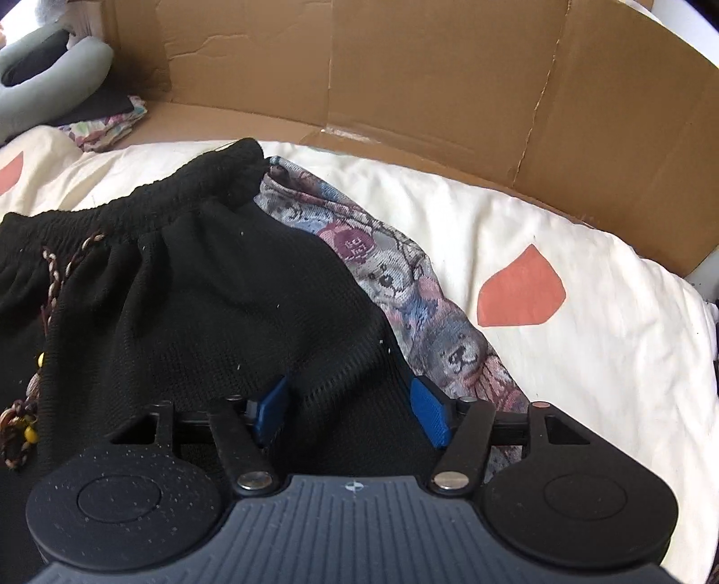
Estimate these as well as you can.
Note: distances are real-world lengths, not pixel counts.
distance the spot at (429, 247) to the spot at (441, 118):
15 cm
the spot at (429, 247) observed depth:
22 cm
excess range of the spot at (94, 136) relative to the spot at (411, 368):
14 cm
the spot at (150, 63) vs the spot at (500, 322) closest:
the spot at (500, 322)
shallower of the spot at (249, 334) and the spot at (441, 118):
the spot at (249, 334)
